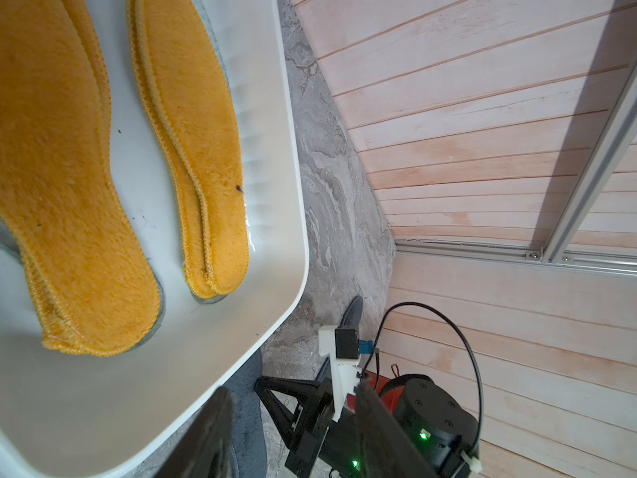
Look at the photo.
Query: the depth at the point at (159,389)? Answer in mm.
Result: About 183 millimetres from the camera.
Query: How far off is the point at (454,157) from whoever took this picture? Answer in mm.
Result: 565 millimetres, roughly.
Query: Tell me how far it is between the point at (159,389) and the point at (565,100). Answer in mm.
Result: Around 606 millimetres.
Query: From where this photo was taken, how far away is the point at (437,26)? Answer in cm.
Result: Maybe 37.7 centimetres.
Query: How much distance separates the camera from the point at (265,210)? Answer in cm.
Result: About 29.2 centimetres.
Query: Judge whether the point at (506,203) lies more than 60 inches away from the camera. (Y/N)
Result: N
